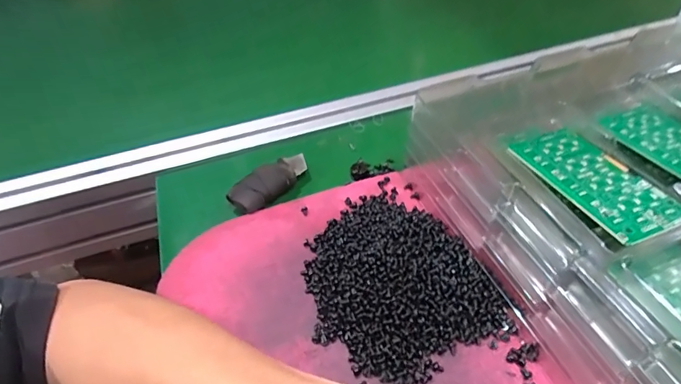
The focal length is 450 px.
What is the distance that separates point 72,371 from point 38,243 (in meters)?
0.250

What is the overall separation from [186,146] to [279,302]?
0.208 meters

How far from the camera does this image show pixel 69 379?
226 mm

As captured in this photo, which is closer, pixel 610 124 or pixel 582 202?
pixel 582 202

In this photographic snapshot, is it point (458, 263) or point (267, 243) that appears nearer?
point (458, 263)

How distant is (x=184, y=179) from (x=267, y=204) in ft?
0.326

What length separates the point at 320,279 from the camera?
0.294 meters

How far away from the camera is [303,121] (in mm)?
447

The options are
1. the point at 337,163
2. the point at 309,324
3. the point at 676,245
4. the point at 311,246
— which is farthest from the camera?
the point at 337,163

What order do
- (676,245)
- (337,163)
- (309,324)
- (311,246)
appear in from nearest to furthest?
(676,245), (309,324), (311,246), (337,163)

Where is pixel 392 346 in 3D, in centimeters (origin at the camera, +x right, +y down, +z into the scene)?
(3.0, 8.9, 25.8)

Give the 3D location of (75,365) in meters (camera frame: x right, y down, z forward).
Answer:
(-0.133, 0.087, 0.225)

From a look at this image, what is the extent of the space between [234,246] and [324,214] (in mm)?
69

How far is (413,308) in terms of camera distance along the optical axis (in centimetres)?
27.0

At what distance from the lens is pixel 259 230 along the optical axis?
1.095 feet

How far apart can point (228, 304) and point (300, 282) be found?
0.048 metres

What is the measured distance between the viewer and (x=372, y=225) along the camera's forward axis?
315 mm

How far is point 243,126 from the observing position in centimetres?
44.2

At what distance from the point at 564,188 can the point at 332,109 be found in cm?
25.5

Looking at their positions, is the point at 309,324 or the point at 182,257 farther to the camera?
the point at 182,257

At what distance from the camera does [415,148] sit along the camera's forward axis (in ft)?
1.200

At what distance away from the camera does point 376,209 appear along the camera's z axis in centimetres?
33.2

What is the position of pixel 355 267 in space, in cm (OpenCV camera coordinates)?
(1.0, 4.9, 28.9)
